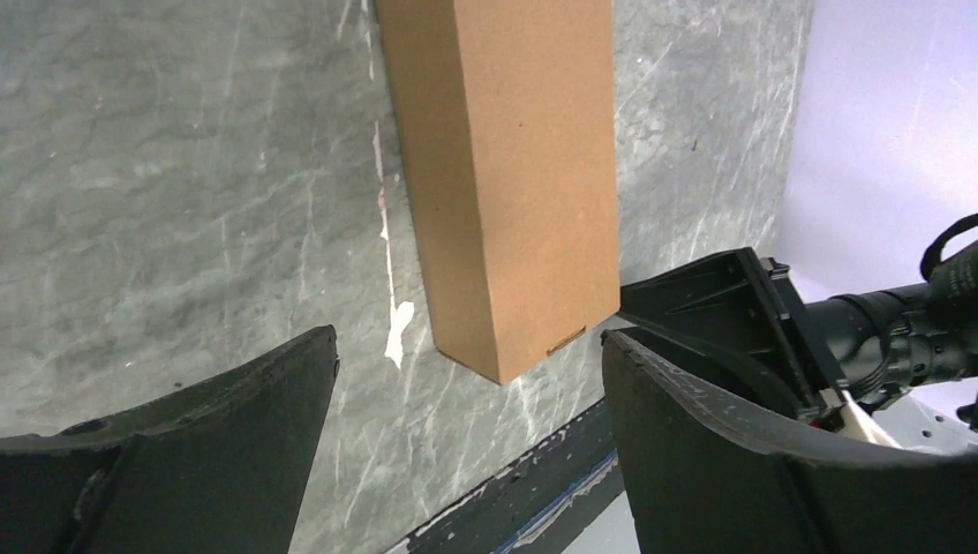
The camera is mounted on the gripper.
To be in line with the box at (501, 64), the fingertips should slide 10 mm right.
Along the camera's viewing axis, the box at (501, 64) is 181 mm out.
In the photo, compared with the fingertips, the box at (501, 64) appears higher.
